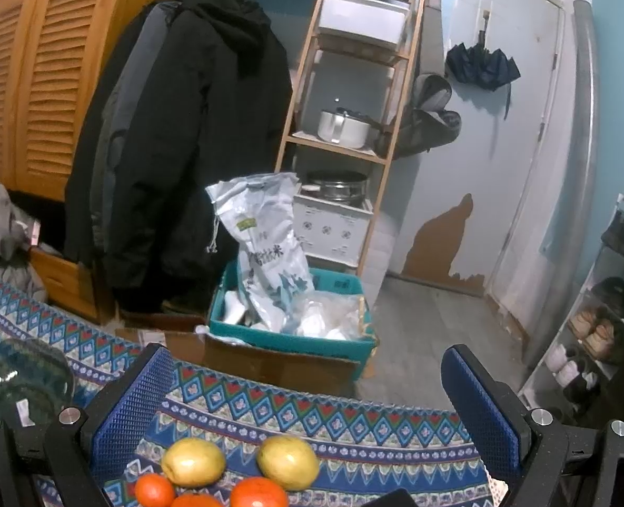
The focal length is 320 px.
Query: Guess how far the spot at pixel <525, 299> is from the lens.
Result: About 59.6 inches from the camera.
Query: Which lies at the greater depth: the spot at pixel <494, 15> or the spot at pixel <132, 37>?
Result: Looks like the spot at pixel <494, 15>.
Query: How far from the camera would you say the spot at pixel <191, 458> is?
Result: Around 11.3 inches.
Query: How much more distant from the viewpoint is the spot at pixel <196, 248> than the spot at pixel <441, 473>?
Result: The spot at pixel <196, 248> is 15.0 inches farther back.
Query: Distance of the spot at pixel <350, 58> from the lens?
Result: The depth is 38.7 inches.
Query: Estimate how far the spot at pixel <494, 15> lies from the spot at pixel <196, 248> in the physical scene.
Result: The distance is about 72.2 inches.
